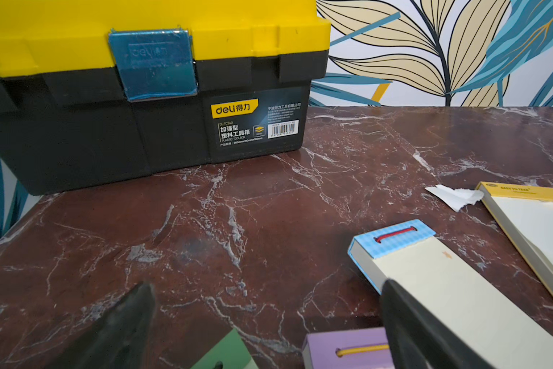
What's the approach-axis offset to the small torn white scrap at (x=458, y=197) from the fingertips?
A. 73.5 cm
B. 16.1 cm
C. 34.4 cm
B. 16.1 cm
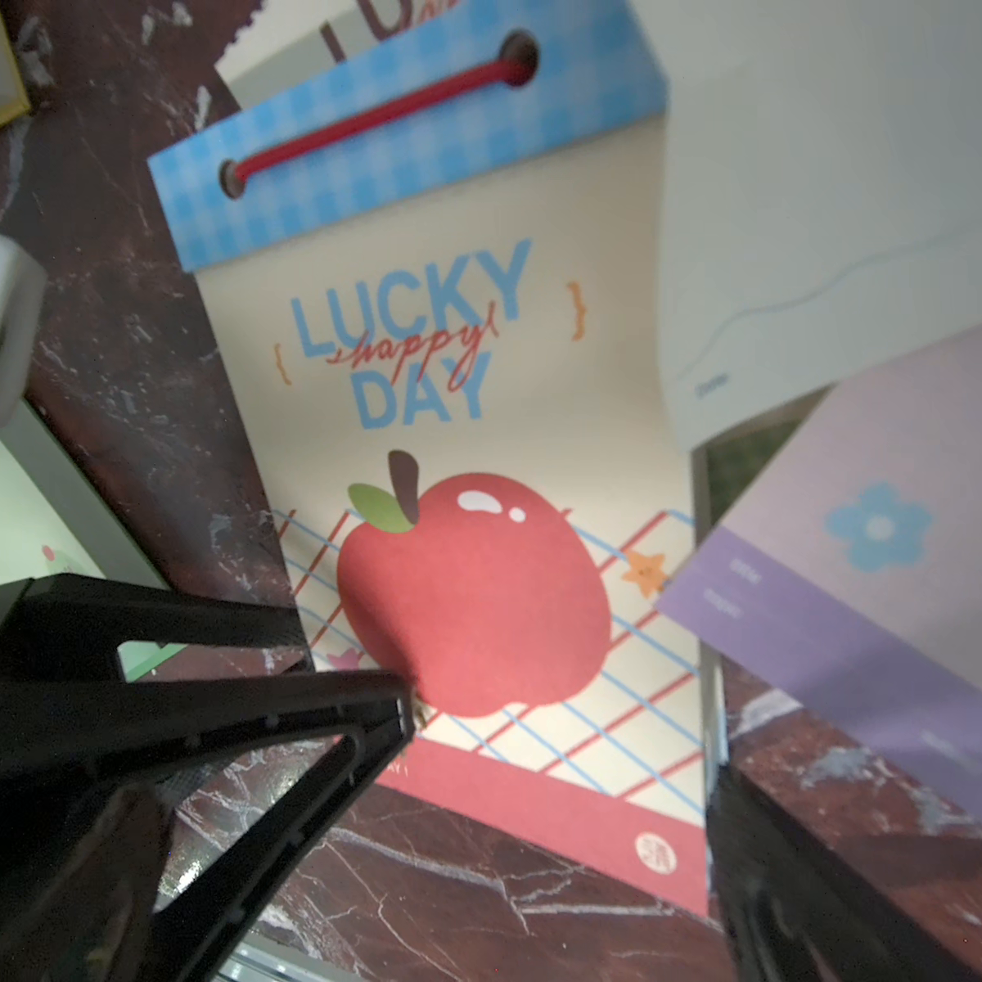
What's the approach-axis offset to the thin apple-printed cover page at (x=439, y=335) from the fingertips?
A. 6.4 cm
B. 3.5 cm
B. 3.5 cm
